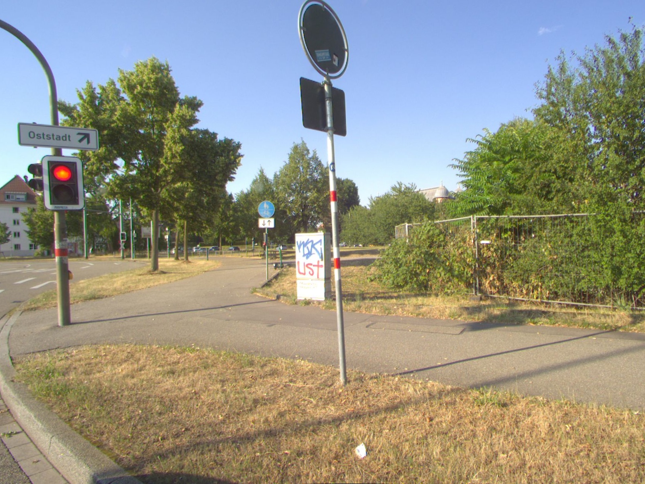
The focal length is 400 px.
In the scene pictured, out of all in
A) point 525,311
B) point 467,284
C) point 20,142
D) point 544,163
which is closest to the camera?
point 525,311

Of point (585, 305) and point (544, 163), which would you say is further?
point (544, 163)

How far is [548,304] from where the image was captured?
8.92 m

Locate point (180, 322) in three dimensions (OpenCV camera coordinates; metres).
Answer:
(-2.65, 1.46, 7.60)

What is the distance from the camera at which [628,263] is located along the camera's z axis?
23.6 ft

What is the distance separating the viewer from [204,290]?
12.7m

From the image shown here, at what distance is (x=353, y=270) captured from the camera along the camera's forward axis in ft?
60.8

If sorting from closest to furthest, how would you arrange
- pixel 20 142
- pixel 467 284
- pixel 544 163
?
pixel 20 142 → pixel 544 163 → pixel 467 284

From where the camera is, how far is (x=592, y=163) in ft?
25.6

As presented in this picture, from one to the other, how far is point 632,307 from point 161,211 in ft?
69.4

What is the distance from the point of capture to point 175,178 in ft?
66.1

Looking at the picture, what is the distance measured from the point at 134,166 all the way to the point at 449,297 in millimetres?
18600

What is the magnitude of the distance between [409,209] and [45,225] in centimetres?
5036

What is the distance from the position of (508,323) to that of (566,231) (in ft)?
10.0

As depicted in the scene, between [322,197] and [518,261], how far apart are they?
22207mm

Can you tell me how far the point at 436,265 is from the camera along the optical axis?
31.5 feet

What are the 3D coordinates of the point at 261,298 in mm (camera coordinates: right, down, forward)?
(-1555, 1387, 10246)

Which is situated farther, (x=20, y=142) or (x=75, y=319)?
(x=75, y=319)

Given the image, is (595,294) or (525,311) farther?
(595,294)

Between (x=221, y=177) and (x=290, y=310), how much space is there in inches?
440

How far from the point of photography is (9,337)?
7228mm

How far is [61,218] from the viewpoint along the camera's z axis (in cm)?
5695

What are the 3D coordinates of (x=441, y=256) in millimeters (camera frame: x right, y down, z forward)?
(3026, 350, 9838)
